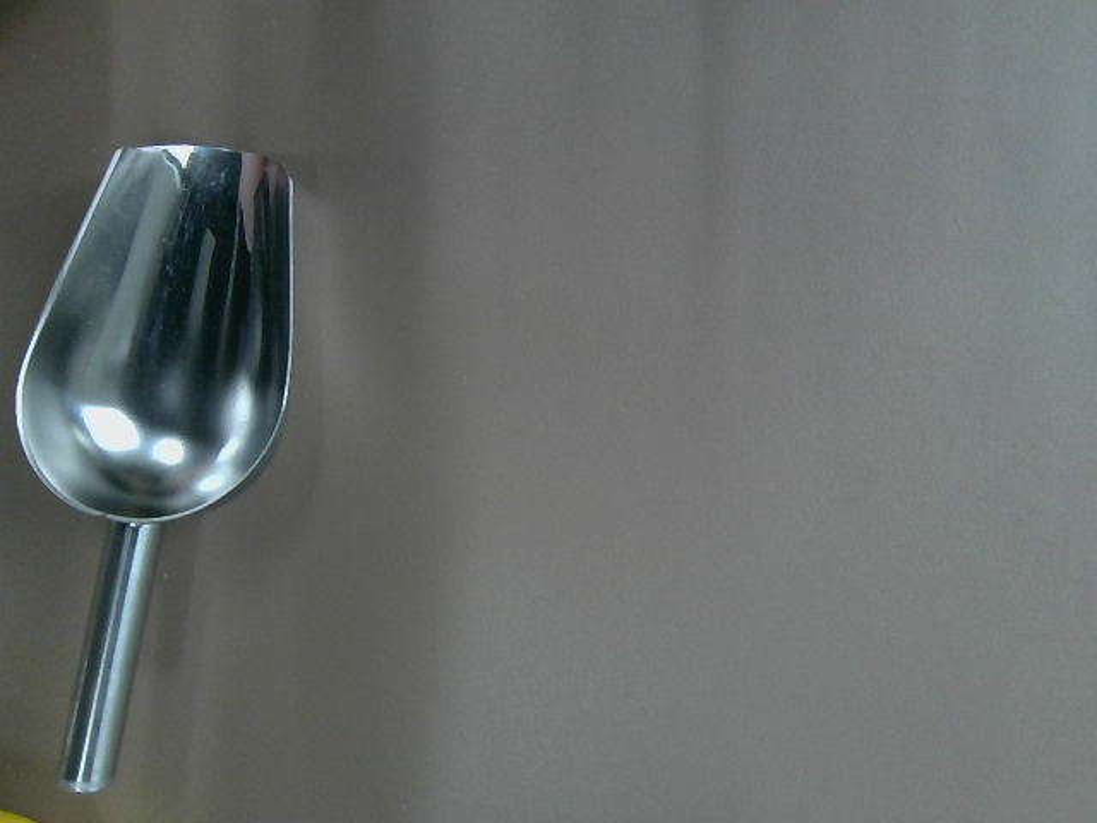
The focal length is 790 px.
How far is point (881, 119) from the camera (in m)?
0.31
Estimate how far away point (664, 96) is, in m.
0.31
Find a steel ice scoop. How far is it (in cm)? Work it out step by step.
Pixel: (163, 343)
Endpoints: (17, 412), (224, 497)
Apparent size = √((224 - 17)² + (497 - 412)²) = 224 px
Actual size ≈ 7.8 cm
Distance = focal length · actual size / apparent size = 790 · 7.8 / 224 = 27.5 cm
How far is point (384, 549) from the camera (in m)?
0.32
